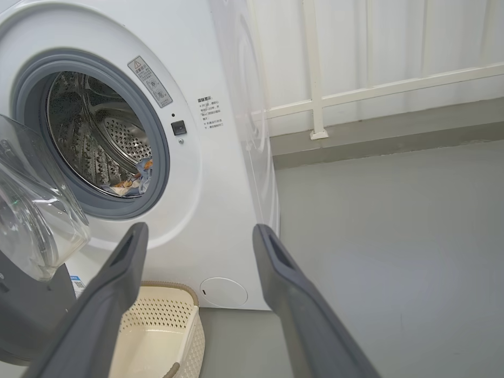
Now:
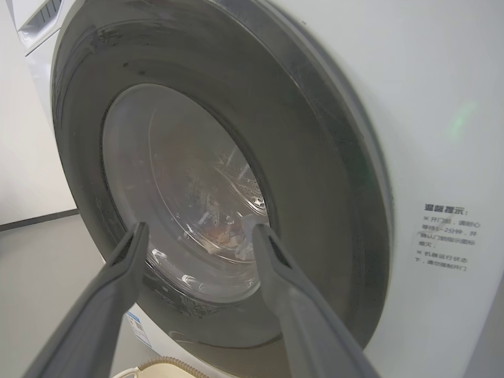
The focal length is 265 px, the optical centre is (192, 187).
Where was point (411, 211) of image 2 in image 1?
[194, 104]
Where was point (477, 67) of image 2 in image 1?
[192, 35]
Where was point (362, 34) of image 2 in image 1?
[150, 27]
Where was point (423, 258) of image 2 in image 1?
[207, 126]
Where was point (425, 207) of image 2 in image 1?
[198, 101]
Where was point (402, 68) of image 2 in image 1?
[169, 40]
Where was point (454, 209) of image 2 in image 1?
[207, 98]
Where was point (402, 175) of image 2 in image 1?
[185, 88]
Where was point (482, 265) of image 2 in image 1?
[226, 120]
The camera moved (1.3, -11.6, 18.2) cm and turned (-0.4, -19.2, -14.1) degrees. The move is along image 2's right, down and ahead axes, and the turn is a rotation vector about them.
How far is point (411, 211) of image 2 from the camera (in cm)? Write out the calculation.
Match in image 1: (194, 104)
Lens distortion: too large to triangulate
Depth ≈ 16.6 cm
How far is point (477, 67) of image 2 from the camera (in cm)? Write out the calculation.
Match in image 1: (192, 35)
Lens distortion: too large to triangulate
Depth ≈ 12.3 cm
